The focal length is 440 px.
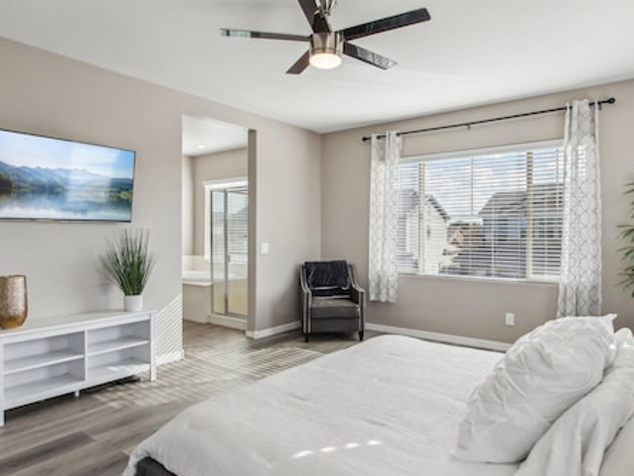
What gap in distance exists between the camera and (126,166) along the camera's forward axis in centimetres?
381

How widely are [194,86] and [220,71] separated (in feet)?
1.69

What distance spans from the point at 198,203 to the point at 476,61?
5.15 m

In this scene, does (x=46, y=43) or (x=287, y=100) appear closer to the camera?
(x=46, y=43)

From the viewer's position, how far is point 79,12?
2.81m

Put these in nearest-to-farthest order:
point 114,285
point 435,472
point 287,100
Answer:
point 435,472 < point 114,285 < point 287,100

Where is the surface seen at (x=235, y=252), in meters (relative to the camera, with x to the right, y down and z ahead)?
(-1.17, 0.21, 6.27)

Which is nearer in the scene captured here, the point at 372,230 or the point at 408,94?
the point at 408,94

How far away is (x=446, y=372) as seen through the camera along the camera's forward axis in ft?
7.25

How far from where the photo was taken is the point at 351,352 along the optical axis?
2.61 metres

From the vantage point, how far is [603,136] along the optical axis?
410 centimetres

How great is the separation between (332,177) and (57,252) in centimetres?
357

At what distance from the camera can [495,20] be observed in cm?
290

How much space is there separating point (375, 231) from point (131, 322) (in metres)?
3.02

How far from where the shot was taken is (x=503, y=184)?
471 cm

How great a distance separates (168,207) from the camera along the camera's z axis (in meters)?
4.27

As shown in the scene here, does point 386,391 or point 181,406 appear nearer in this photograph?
point 386,391

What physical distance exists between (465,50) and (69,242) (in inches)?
138

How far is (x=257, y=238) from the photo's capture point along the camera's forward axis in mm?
5264

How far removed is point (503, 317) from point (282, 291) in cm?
265

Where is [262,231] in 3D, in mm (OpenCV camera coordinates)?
(-661, -79, 5330)

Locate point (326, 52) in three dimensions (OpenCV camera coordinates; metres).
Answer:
(0.06, -1.06, 2.49)

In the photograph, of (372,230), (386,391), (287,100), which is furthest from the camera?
(372,230)
